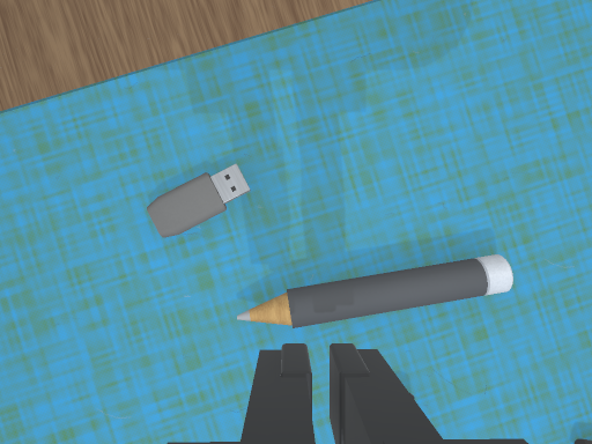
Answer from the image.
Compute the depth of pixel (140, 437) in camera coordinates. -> 16.1 centimetres
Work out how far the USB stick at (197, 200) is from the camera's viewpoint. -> 15.7 centimetres
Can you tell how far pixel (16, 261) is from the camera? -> 16.0 centimetres
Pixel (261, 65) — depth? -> 16.6 centimetres
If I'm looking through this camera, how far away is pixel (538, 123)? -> 17.1 centimetres
